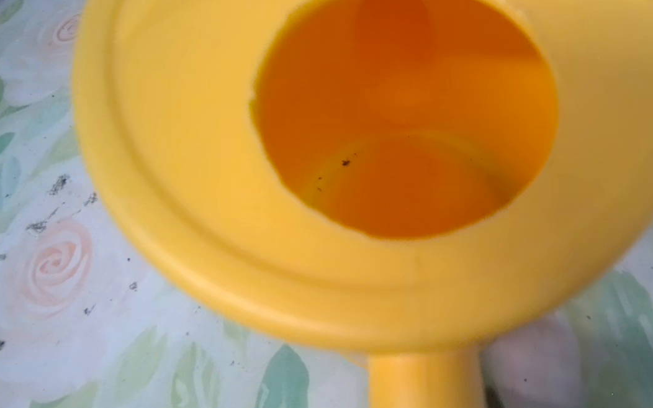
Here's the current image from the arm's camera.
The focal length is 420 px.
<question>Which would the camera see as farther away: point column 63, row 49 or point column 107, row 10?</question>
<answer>point column 63, row 49</answer>
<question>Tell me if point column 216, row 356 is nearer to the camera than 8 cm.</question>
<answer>no</answer>
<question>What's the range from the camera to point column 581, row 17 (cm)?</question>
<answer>5.7</answer>
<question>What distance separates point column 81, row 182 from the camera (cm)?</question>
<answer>27.3</answer>
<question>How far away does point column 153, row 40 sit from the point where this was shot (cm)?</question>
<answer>6.9</answer>
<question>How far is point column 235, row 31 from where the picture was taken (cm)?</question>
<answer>6.7</answer>
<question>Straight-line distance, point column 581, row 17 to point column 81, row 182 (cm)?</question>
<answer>27.6</answer>
